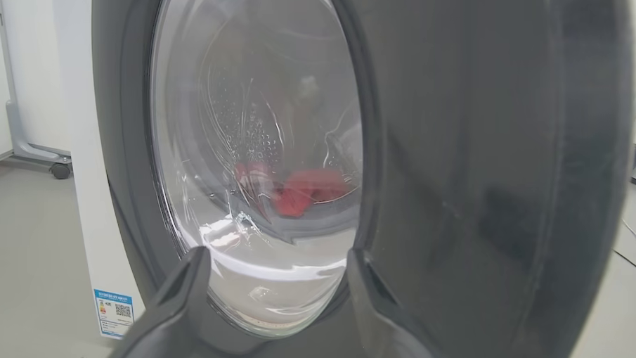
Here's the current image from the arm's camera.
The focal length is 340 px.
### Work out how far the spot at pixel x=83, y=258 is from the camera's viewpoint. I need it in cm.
77.5 centimeters.

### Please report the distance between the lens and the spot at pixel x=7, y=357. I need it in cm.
49.7 centimeters.

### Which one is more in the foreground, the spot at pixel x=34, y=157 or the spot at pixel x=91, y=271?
The spot at pixel x=91, y=271.

